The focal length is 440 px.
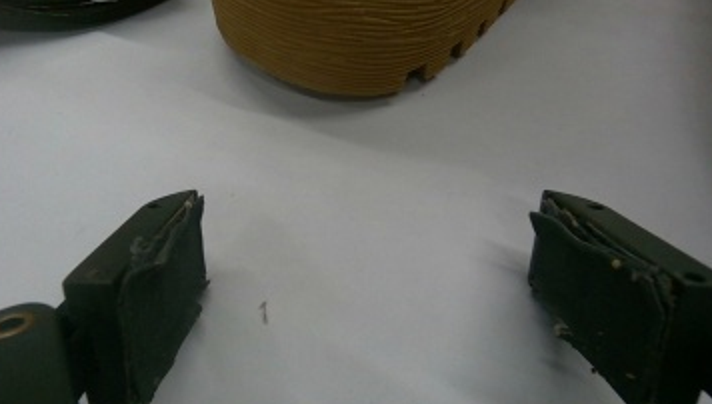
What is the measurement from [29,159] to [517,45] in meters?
0.165

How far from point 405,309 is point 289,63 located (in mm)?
76

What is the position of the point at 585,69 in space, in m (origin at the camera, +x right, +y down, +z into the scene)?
(0.079, -0.046, 0.154)

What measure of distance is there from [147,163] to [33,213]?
0.104 ft

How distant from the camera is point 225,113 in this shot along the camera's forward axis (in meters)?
0.134

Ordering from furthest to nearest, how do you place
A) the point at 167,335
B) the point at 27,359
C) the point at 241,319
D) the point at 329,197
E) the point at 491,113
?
the point at 491,113, the point at 329,197, the point at 241,319, the point at 167,335, the point at 27,359

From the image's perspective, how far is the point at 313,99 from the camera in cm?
14.0

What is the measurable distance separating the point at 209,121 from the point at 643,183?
5.04 inches

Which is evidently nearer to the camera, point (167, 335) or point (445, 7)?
point (167, 335)

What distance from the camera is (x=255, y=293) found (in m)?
0.102

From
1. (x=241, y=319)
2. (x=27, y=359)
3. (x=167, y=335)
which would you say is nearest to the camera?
(x=27, y=359)

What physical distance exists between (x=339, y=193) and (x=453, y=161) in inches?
1.38

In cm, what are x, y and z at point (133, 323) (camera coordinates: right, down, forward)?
(-3.2, 1.7, 6.1)

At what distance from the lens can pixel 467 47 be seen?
150 millimetres

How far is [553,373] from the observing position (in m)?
0.096

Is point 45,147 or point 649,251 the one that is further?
point 45,147

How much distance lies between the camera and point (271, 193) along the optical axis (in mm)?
118

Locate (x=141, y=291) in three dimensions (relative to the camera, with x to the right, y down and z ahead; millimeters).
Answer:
(-32, 13, 63)

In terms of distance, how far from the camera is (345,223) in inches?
4.50

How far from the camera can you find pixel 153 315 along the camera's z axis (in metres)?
0.066

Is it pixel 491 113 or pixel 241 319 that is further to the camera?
pixel 491 113

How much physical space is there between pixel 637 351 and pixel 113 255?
3.07 inches

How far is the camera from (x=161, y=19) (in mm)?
161
